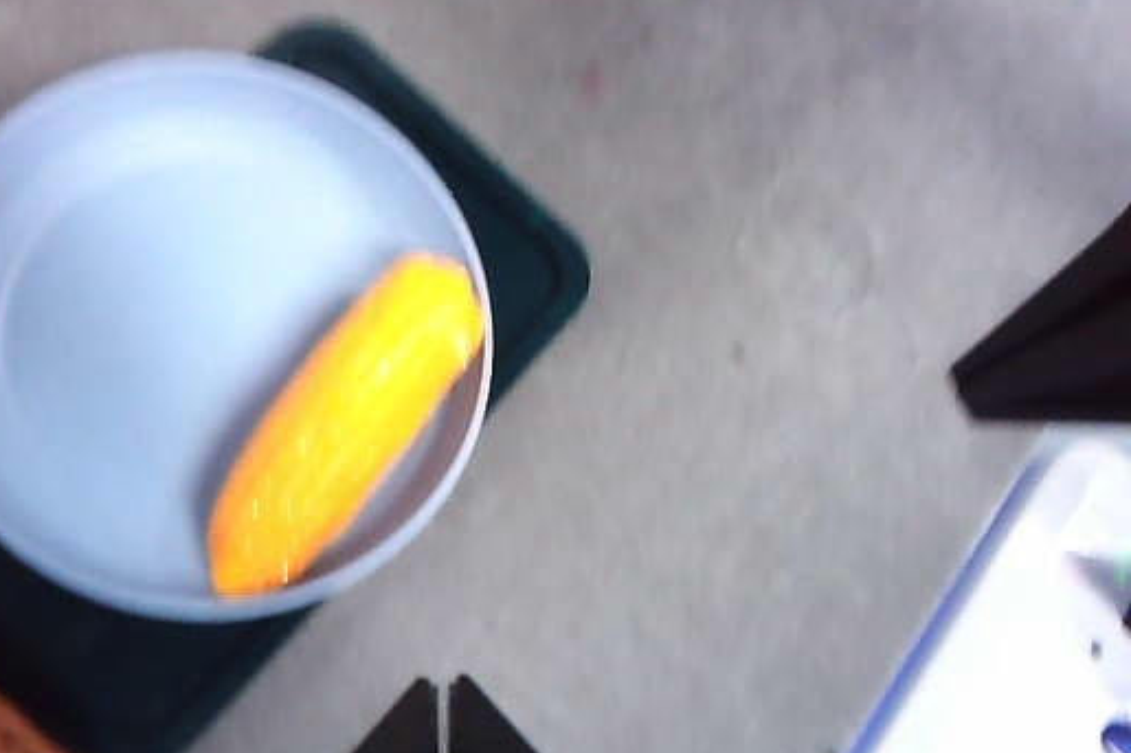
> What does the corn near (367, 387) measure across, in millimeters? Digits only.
47
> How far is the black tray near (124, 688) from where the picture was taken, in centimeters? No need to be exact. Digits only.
34
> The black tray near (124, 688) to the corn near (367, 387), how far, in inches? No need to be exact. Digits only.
5
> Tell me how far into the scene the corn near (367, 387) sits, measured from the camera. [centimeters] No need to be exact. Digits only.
35
